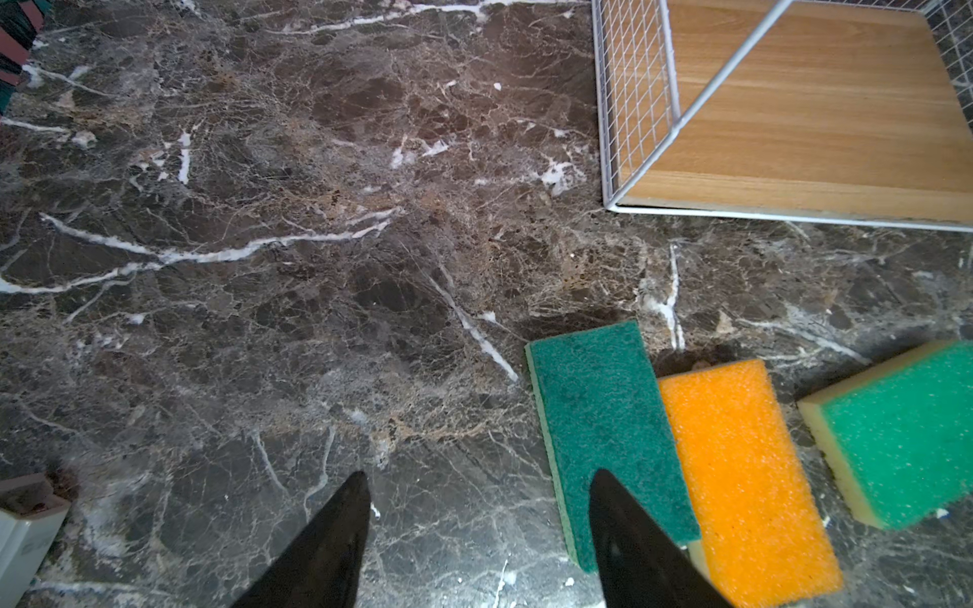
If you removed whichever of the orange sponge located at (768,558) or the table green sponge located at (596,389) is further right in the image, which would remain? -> the table green sponge
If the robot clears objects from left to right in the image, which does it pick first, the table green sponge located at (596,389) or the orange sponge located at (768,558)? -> the table green sponge
